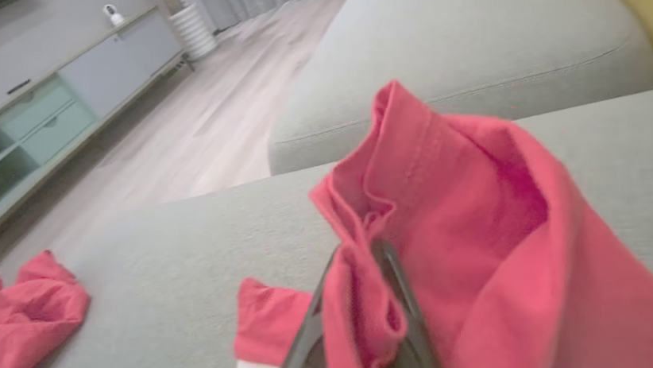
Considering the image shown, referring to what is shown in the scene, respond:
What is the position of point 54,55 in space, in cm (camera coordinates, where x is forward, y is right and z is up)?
(259.5, -167.1, 78.6)

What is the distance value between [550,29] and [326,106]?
0.314 meters

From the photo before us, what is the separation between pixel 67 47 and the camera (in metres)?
2.678

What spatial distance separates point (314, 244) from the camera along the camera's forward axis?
314 millimetres

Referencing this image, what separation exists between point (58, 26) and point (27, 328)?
292.0 cm

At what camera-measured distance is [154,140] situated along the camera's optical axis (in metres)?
2.195

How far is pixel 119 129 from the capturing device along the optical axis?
2750 mm

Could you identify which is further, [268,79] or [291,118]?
[268,79]

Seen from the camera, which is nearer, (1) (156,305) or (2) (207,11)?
(1) (156,305)

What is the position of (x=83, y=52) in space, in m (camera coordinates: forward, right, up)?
(2.374, -1.368, 0.737)

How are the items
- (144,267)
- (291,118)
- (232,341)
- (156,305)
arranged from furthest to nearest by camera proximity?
(291,118), (144,267), (156,305), (232,341)

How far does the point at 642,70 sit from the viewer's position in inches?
17.09

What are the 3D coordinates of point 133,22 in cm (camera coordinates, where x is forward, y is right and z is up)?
(274.4, -125.3, 104.2)

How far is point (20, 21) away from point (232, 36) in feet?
5.097

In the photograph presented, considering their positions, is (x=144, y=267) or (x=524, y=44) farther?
(x=524, y=44)

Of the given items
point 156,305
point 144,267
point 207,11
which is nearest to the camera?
point 156,305

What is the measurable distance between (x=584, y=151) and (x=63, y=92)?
2570 millimetres

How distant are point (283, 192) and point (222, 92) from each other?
6.782 feet

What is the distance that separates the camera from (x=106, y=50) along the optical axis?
2510 mm

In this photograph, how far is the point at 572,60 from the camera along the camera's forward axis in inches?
17.59

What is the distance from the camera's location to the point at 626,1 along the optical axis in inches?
20.87

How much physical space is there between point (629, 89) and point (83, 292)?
647 mm

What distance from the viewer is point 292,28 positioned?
2828mm
